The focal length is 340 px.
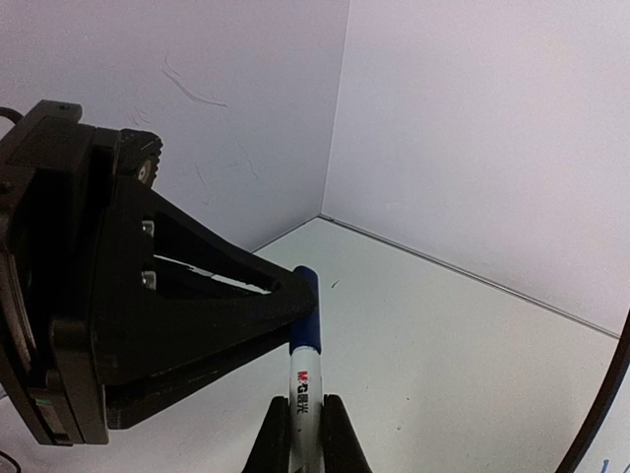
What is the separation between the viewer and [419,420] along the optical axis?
1.054 feet

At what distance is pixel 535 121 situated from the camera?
1.597ft

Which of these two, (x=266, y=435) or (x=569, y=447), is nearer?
(x=266, y=435)

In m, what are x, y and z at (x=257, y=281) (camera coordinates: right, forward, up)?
(-0.018, 0.119, -0.015)

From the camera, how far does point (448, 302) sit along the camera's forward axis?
52.3 cm

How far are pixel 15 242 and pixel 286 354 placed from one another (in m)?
0.38

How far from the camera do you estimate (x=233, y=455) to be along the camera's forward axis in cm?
26.6

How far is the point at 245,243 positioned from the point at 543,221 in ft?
1.84

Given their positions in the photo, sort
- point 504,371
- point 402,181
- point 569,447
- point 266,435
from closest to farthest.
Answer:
point 266,435 < point 569,447 < point 504,371 < point 402,181

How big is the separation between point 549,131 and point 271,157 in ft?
1.66

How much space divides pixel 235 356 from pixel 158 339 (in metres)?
0.04

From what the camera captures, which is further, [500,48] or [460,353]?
[500,48]

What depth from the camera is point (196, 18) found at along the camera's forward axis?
1.133ft

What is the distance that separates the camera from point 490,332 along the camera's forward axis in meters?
0.46

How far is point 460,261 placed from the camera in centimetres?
65.9

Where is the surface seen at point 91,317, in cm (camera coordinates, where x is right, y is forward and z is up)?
(-4.7, 6.1, -1.7)

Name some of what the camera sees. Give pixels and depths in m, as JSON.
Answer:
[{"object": "marker", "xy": [307, 379], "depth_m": 0.094}]

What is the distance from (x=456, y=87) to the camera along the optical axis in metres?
0.55
